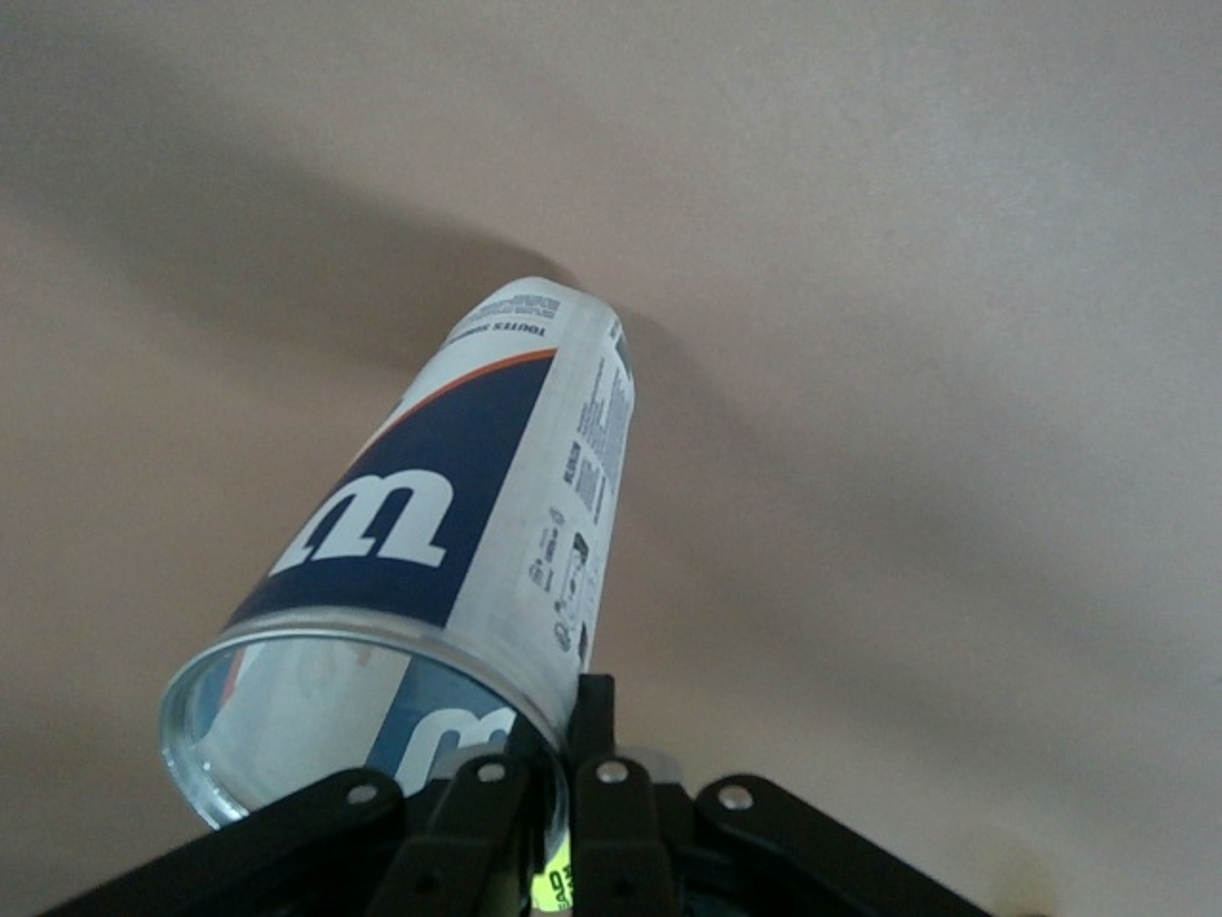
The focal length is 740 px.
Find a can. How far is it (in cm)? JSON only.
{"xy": [422, 621], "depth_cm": 12.1}
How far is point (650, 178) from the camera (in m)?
0.307
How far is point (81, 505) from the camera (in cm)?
37.6
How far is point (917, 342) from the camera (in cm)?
34.7
